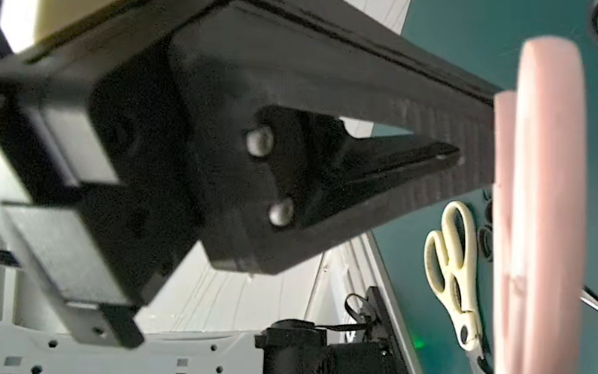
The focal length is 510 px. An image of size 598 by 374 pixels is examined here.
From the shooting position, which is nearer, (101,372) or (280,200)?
(280,200)

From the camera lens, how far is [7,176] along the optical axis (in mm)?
111

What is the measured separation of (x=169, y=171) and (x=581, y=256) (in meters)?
0.088

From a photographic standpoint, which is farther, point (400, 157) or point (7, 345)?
point (7, 345)

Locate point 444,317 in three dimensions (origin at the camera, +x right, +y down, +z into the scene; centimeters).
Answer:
(13.2, 11.1, 44.9)

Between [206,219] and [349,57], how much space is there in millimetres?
51

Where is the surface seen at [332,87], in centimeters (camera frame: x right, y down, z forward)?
(0.8, -2.0, 11.1)

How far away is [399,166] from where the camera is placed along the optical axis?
12.6 centimetres

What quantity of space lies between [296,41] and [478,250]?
341 millimetres

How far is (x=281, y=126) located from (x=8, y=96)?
0.047 m

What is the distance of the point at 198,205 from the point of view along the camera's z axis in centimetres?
13.3

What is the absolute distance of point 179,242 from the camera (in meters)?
0.130

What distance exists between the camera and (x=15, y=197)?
114mm

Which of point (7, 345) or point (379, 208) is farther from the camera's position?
point (7, 345)

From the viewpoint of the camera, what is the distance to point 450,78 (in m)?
0.116

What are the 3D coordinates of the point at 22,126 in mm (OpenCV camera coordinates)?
(-46, -11, 111)

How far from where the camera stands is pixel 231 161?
0.406 feet

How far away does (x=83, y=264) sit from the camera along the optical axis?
4.68 inches

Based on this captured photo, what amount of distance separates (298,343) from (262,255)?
39.3 centimetres

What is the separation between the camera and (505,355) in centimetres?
7.4

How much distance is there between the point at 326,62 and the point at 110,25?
0.043 m
